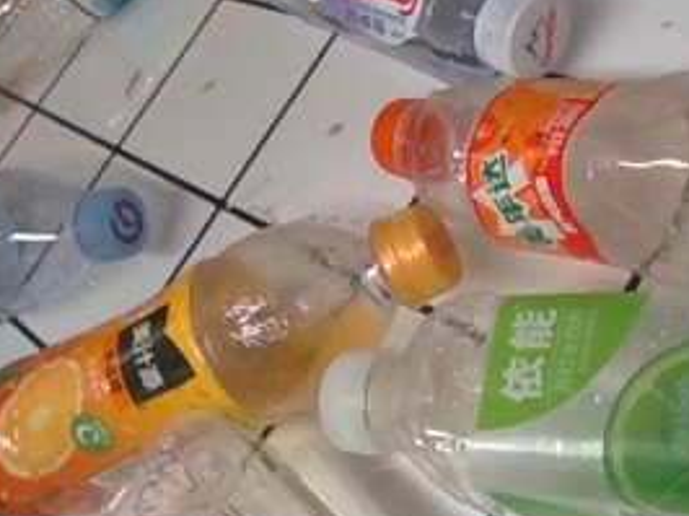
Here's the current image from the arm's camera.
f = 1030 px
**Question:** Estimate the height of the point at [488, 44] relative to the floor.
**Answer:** 3.4 centimetres.

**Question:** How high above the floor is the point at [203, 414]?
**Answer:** 4.5 centimetres.

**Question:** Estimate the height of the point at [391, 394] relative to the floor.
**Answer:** 4.5 centimetres.

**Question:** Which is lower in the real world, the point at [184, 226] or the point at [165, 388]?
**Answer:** The point at [184, 226].

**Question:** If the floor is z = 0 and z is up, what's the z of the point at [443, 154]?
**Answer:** 4.3 centimetres.

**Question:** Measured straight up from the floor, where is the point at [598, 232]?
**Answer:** 4.0 centimetres.

